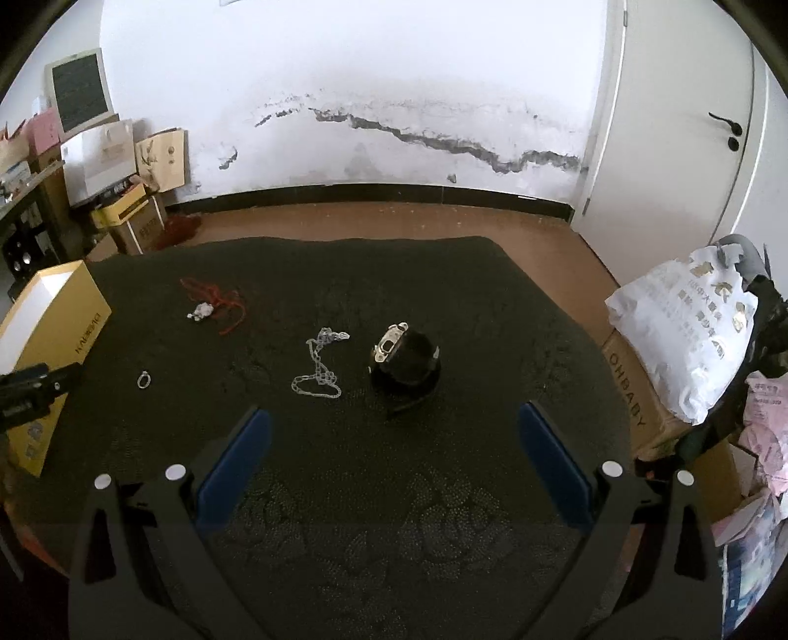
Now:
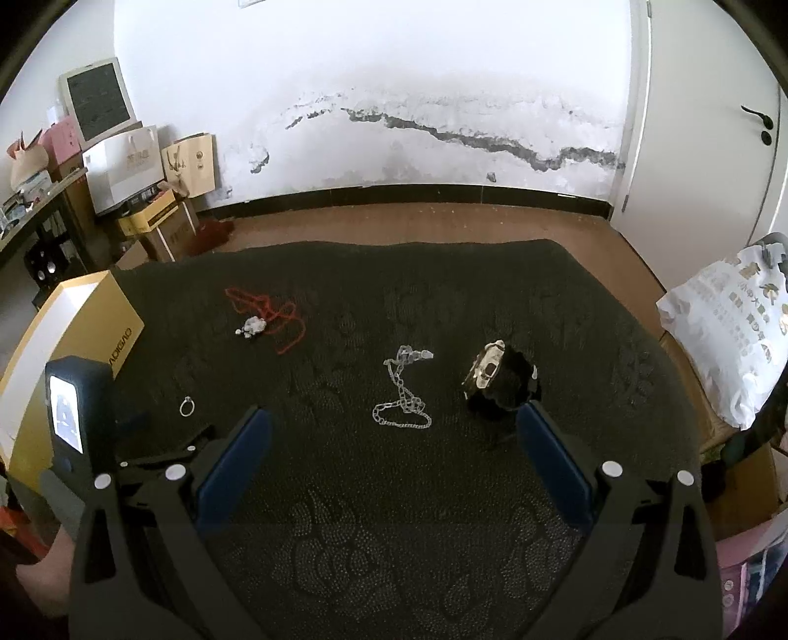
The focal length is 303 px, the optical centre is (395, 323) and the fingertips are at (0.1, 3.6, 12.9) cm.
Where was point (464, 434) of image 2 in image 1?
[368, 406]
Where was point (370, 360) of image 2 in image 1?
[296, 341]
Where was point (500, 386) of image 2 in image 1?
[398, 362]
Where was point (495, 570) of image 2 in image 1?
[392, 530]
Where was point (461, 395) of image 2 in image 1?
[367, 370]
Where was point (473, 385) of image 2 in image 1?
[372, 360]
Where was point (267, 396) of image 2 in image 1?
[209, 371]
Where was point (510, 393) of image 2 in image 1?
[409, 369]
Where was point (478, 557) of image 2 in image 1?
[375, 516]
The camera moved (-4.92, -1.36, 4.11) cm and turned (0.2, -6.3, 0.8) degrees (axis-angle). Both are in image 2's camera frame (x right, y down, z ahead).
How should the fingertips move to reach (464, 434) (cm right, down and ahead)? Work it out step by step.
In image 1: (368, 406)
Lens distortion: too large to triangulate
Depth by eye: about 23.0 cm
Right of the camera: about 5.6 cm
Down from the camera: about 9.1 cm
Offset = (right, down, depth) - fingertips = (5.6, 9.1, 23.0) - (0.1, 3.6, 12.9) = (5.5, 5.5, 10.1) cm
Between the fingers? no
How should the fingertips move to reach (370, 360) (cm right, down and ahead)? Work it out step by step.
In image 1: (296, 341)
Lens distortion: too large to triangulate
Depth by eye: about 28.7 cm
Right of the camera = (x - centre x) * depth / focal length = (370 - 395) * 28.7 / 303 = -2.4 cm
Down from the camera = (y - centre y) * depth / focal length = (360 - 323) * 28.7 / 303 = 3.5 cm
Offset = (right, down, depth) - fingertips = (-2.4, 3.5, 28.7) - (0.1, 3.6, 12.9) = (-2.5, -0.1, 15.8) cm
Between the fingers? no
